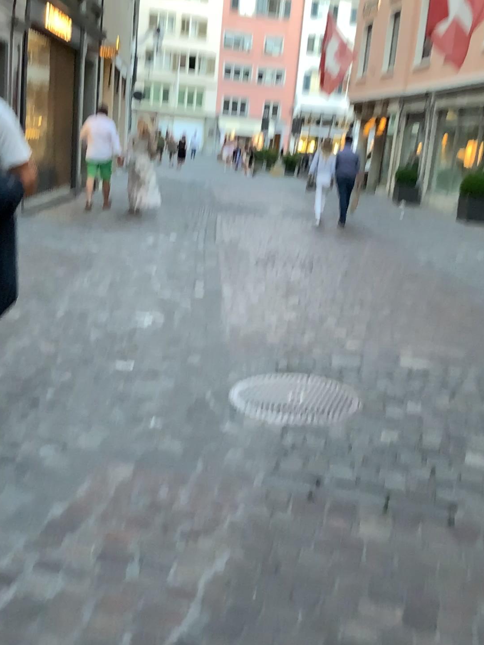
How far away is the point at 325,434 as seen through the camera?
317 cm

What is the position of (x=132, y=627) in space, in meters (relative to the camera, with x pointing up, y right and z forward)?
(-0.82, -0.29, 1.98)

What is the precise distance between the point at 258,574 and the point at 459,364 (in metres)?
2.32

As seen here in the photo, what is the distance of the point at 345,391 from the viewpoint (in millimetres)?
3615

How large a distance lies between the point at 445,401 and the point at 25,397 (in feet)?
6.71

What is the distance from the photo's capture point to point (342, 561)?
2.39 m

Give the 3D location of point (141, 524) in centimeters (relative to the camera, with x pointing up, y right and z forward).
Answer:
(-69, -34, 248)

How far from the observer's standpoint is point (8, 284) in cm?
272

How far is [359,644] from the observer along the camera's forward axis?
2.02 m

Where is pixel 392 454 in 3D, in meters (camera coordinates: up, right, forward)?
(-0.55, 0.63, 3.00)

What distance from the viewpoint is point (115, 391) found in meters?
3.59

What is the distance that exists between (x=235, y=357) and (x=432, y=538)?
6.08 ft

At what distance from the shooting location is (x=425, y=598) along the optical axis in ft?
7.29

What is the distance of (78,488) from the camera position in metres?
2.72

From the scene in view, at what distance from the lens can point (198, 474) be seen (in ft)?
9.43

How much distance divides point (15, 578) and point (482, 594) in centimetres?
143
